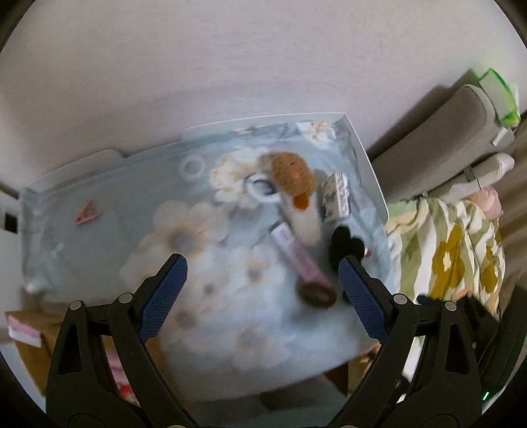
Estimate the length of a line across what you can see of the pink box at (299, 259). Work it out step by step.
Actual span ~ 8.5 cm
Endpoints: (275, 227), (317, 282)
Span in pixels = sqrt((317 - 275)**2 + (282 - 227)**2) = 69 px
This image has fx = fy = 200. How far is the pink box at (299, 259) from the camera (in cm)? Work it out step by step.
Depth = focal length * actual span / span in pixels = 200 * 8.5 / 69 = 24.6 cm
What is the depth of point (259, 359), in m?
0.19
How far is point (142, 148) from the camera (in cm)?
25.4
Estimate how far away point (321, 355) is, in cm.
20.2
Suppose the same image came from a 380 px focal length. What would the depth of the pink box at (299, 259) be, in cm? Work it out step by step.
Depth = focal length * actual span / span in pixels = 380 * 8.5 / 69 = 46.8 cm
